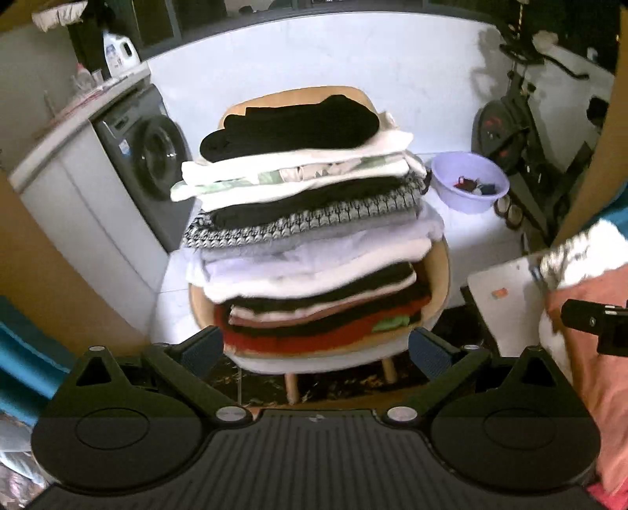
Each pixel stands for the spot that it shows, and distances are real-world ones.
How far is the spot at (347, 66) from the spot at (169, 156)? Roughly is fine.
approx. 116 centimeters

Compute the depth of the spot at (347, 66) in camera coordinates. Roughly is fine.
approx. 140 centimeters

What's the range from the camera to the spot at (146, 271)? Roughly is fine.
approx. 127 centimeters

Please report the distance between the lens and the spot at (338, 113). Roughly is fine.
approx. 38 centimeters

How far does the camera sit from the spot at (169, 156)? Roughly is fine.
approx. 153 centimeters

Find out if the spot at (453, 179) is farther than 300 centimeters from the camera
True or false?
false

